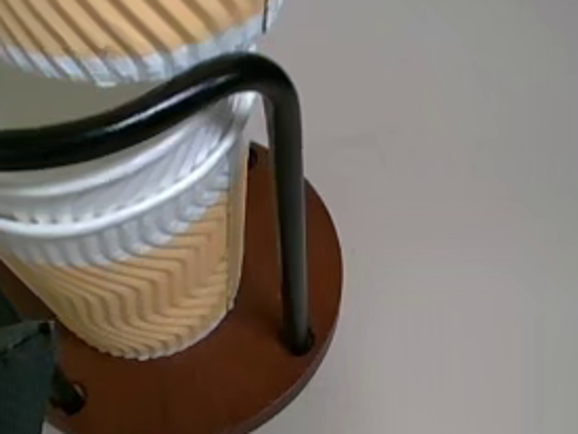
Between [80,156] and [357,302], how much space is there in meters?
0.137

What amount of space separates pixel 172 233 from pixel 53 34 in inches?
2.08

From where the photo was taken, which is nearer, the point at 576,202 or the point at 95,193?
the point at 95,193

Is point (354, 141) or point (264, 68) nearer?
point (264, 68)

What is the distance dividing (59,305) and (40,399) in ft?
0.303

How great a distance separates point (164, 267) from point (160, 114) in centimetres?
5.6

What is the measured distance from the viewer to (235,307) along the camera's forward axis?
228 mm

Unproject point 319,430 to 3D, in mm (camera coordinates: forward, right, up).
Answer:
(223, 8, -59)

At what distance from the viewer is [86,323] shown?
0.195 meters

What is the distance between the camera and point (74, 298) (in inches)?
6.90

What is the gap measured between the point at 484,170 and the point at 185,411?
0.123m

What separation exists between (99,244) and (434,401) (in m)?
0.118

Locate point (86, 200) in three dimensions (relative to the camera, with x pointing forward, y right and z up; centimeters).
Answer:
(13.5, -3.4, 0.3)

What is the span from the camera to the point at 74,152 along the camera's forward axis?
0.117 meters

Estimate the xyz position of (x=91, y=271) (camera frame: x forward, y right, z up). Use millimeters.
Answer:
(160, -39, -11)

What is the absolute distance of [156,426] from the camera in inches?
8.30

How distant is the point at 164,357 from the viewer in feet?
0.723

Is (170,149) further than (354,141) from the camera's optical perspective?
No

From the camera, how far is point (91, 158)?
0.120 m

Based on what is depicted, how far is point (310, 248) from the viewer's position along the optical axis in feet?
0.802

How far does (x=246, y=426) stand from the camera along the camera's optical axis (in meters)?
0.215
